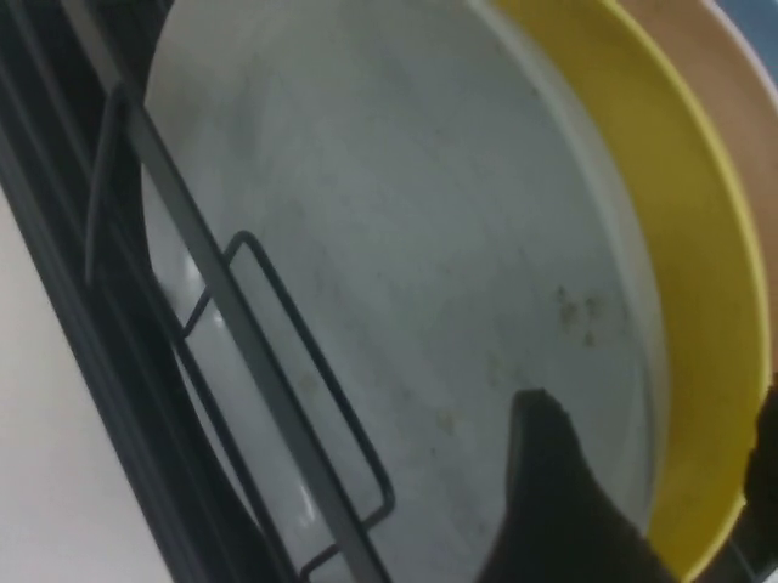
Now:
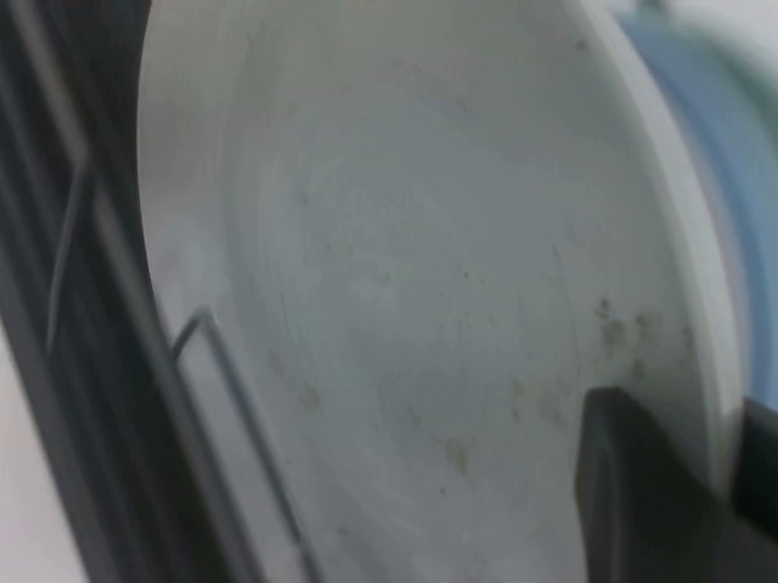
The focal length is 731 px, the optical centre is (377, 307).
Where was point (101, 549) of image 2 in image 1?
[150, 480]
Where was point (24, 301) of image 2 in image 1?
[58, 236]
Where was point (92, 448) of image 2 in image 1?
[136, 380]
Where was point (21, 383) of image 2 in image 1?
[60, 319]
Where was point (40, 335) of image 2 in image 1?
[76, 269]
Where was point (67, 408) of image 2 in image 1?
[108, 341]
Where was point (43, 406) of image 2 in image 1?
[83, 341]
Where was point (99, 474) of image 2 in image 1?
[144, 405]
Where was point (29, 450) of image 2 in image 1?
[72, 385]
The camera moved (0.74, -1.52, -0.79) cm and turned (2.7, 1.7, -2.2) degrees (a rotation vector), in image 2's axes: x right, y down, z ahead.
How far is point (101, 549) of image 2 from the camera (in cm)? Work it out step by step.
In image 1: (150, 480)
Lens distortion: small
Corrected for the turn = (150, 480) rotated by (-2.7, -1.7, 2.2) degrees = (116, 509)
Parallax in y = 509 − 549 = -40 px
Pixels from centre = 509 − 307 = 202 px
Depth = (focal length × move down − pixels from centre × move ahead) / parallax = (731 × (-1.52) − 202 × (-0.79)) / (-40) = (-1111.12 − (-159.58)) / (-40) = -951.54 / (-40) = 23.8 cm
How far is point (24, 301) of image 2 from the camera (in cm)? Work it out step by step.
In image 1: (58, 236)
Lens distortion: small
Corrected for the turn = (58, 236) rotated by (-2.7, -1.7, 2.2) degrees = (35, 257)
Parallax in y = 257 − 301 = -44 px
Pixels from centre = 257 − 307 = -50 px
Depth = (focal length × move down − pixels from centre × move ahead) / parallax = (731 × (-1.52) − (-50) × (-0.79)) / (-44) = (-1111.12 − 39.5) / (-44) = -1150.62 / (-44) = 26.2 cm
